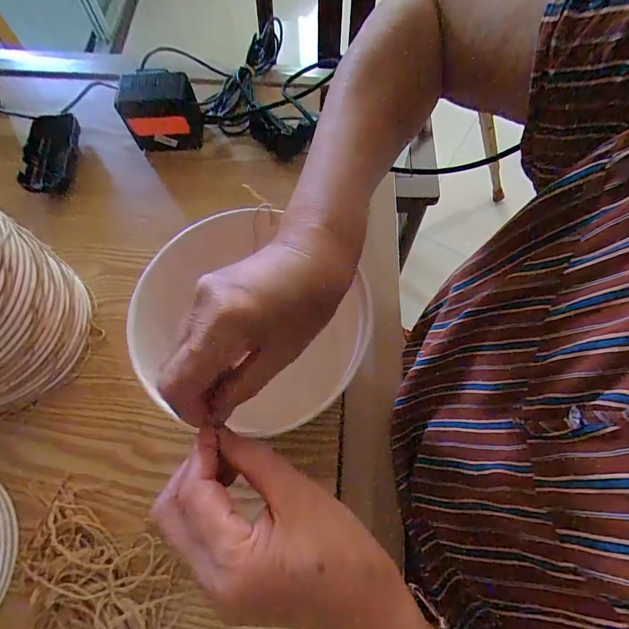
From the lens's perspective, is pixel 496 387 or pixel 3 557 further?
pixel 3 557

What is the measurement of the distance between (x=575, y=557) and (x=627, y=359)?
0.367ft

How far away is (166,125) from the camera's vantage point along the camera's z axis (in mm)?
456

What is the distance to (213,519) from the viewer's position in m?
0.180

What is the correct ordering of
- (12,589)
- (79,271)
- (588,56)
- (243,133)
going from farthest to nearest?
(243,133), (79,271), (12,589), (588,56)

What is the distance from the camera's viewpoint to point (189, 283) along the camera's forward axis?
0.291 metres

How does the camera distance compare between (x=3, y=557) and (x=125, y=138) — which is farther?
(x=125, y=138)

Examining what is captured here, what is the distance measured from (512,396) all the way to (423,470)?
11.0 cm

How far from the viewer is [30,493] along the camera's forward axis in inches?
13.57

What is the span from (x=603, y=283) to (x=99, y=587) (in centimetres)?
40.6

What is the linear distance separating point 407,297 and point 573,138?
0.893m

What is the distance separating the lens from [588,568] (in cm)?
20.3

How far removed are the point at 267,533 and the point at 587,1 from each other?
1.019ft

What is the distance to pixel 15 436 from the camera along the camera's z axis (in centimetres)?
36.6

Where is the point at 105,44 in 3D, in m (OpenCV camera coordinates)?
(-1.037, -1.341, 1.956)

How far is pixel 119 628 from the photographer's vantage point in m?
0.290

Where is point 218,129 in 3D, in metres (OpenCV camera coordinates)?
(-0.120, -0.230, 0.488)

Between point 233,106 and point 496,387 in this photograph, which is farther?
point 233,106

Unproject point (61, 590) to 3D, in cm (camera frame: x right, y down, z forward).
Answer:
(-19.1, 20.9, 29.8)

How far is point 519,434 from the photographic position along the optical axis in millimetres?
267

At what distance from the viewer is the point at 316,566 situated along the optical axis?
0.177 metres

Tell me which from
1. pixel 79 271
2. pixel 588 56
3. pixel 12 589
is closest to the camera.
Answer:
pixel 588 56

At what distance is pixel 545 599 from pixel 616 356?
0.151m
